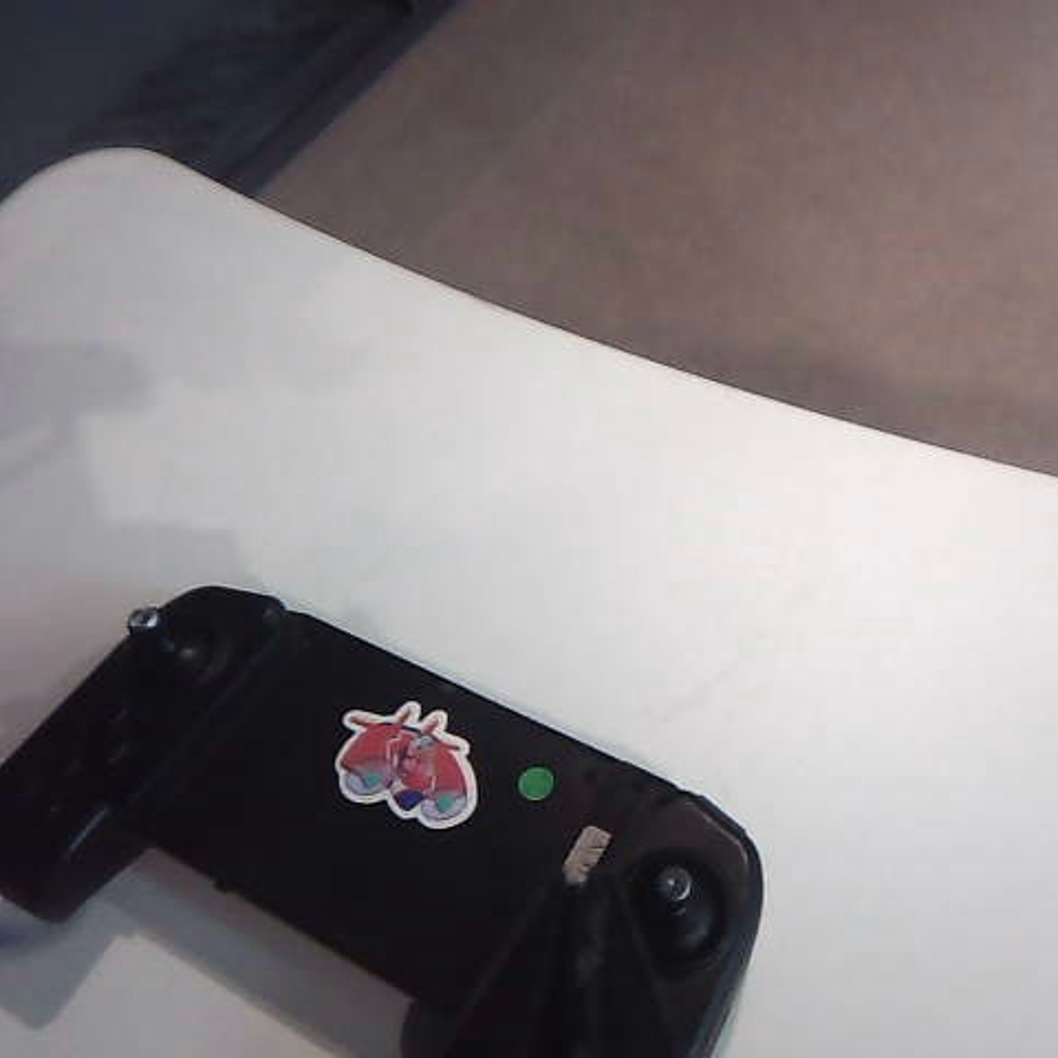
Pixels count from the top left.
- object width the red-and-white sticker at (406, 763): 3.9 centimeters
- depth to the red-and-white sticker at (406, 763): 29.1 centimeters
